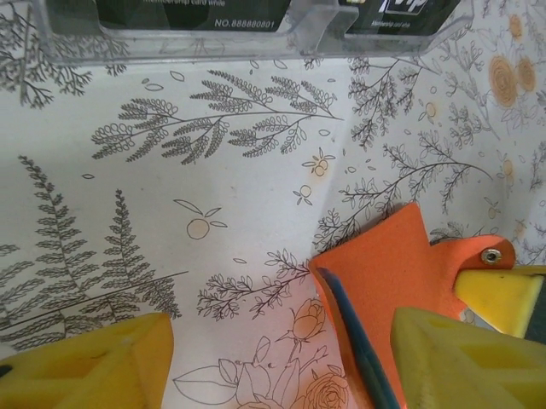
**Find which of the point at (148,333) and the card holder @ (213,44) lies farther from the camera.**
card holder @ (213,44)

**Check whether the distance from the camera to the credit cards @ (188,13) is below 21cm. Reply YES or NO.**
YES

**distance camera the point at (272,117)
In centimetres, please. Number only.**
14.5

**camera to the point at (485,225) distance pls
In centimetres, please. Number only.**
22.5

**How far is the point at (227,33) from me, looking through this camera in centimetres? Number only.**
13.3

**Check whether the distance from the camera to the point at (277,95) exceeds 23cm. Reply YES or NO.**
NO

